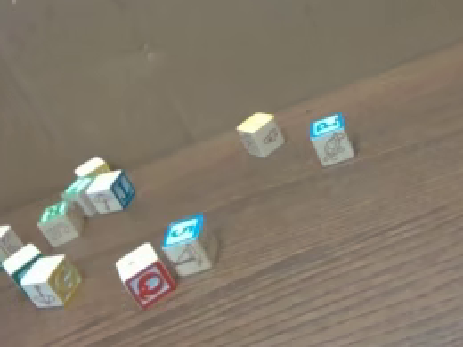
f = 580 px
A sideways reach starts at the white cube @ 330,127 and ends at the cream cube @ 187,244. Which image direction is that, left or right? Left
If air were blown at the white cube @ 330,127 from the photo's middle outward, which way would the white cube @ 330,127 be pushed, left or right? Right
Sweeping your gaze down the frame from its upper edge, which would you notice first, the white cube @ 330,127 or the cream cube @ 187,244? The white cube
